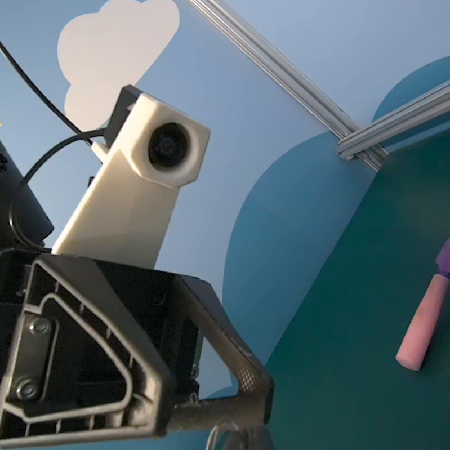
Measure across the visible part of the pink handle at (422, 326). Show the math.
Physical span ≈ 10.1 cm
Edges: (405, 367), (443, 276)
Span in pixels = √((443 − 405)² + (367 − 276)²) = 99 px
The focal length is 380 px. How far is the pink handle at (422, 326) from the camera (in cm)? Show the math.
Depth = focal length × physical span ÷ span in pixels = 380 × 10.1 ÷ 99 = 38.8 cm
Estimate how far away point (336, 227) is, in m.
0.808
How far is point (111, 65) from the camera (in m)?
0.735
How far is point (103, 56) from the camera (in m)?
0.733
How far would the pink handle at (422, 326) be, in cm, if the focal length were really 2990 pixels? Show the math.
Depth = focal length × physical span ÷ span in pixels = 2990 × 10.1 ÷ 99 = 305.0 cm
